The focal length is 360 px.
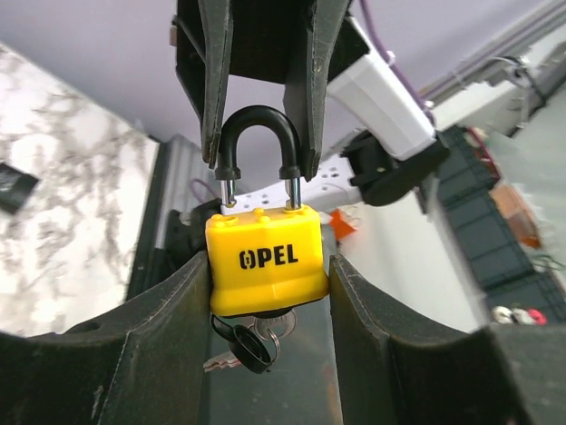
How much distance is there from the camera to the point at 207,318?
0.127m

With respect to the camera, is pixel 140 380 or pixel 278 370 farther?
pixel 278 370

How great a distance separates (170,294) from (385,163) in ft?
1.314

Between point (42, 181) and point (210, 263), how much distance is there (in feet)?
1.598

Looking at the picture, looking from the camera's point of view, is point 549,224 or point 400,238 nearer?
point 549,224

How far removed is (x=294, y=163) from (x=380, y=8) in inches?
23.64

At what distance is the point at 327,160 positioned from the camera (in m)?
0.501

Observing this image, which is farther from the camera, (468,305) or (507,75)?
(468,305)

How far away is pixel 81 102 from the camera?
62.2cm

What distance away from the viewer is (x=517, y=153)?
2.279m

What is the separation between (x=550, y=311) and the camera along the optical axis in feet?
5.806

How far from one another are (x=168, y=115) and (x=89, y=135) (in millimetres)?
177

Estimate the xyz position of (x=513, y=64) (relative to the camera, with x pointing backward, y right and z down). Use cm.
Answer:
(-62.4, 41.2, -26.5)

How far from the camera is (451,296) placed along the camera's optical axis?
6.916 ft

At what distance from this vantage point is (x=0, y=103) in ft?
1.668

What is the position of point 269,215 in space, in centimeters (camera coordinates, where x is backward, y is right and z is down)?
(-13.9, -0.5, 0.1)

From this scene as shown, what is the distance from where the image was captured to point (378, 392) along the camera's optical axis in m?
0.064

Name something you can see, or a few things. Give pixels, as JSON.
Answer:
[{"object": "shackle", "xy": [258, 125]}]
